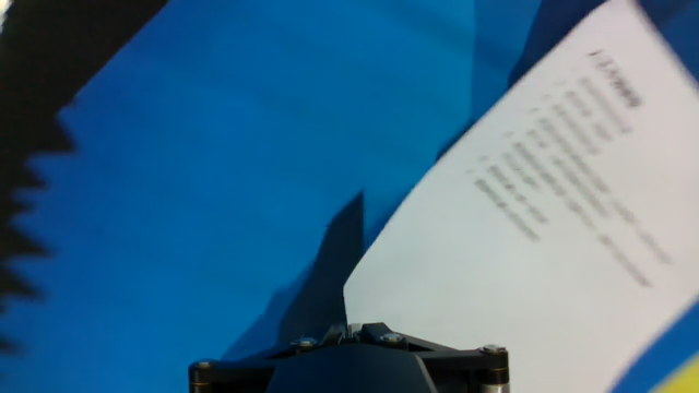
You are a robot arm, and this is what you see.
Tell me how far into the scene pixel (2,103) sits, measured from the camera. Roughly is fine. Don't use digits. Two hundred ninety-six millimetres.
Can you tell if pixel (559,18) is more than 190 millimetres away from the camera? Write 1 for yes and 0 for no. 1
Pixel (4,247) — depth? Roughly is fine. Don't use digits. Three hundred eleven millimetres.
